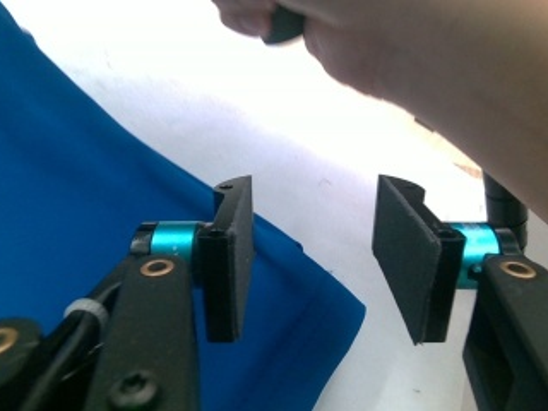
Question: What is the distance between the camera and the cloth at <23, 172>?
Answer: 14.9 centimeters

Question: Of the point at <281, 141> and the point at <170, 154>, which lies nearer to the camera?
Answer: The point at <170, 154>

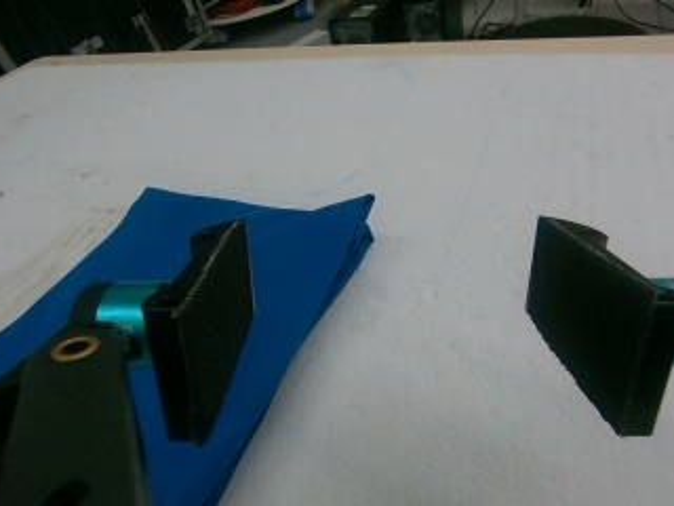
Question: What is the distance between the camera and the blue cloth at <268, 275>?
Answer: 22.7 centimeters

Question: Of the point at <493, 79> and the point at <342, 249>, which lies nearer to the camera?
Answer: The point at <342, 249>

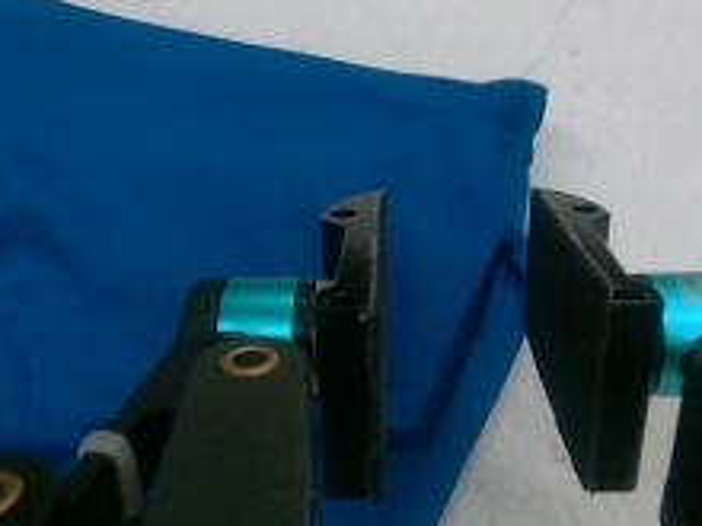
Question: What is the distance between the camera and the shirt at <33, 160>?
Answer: 21.1 centimeters

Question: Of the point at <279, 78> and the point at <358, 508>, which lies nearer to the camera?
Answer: The point at <358, 508>

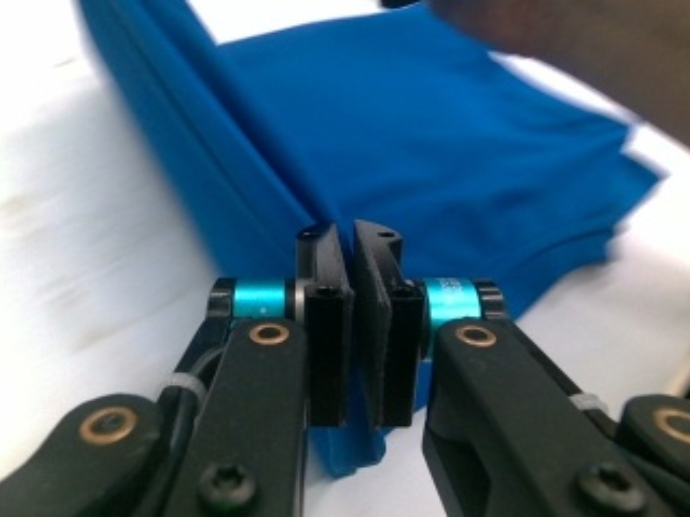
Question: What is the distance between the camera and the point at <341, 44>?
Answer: 29.5 centimeters

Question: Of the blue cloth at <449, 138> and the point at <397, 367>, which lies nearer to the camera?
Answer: The point at <397, 367>

